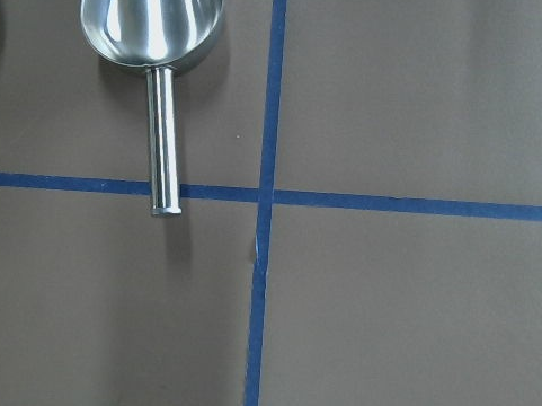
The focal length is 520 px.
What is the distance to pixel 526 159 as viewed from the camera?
1.190 feet

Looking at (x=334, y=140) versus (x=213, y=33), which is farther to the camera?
(x=334, y=140)

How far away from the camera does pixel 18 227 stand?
37.3 centimetres

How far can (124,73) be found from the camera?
37.4cm

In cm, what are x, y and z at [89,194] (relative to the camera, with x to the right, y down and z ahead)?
(-13.2, -0.6, 37.2)

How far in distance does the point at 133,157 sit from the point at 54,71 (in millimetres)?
89

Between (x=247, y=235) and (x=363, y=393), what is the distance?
0.433 ft

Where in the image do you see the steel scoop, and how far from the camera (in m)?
(153, 1), 0.351 m

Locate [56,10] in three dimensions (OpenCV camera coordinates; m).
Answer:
(-0.160, -0.144, 0.378)

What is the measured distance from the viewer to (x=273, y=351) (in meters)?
0.364

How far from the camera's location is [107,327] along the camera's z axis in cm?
36.8

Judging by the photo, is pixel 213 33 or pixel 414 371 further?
pixel 414 371

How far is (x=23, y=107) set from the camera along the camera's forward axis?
37.6 centimetres

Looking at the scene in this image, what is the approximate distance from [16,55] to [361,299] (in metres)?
0.308

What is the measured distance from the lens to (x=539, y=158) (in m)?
0.363

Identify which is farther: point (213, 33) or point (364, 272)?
point (364, 272)

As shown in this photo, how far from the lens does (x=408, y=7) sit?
369 millimetres

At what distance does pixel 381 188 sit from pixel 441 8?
13.3cm
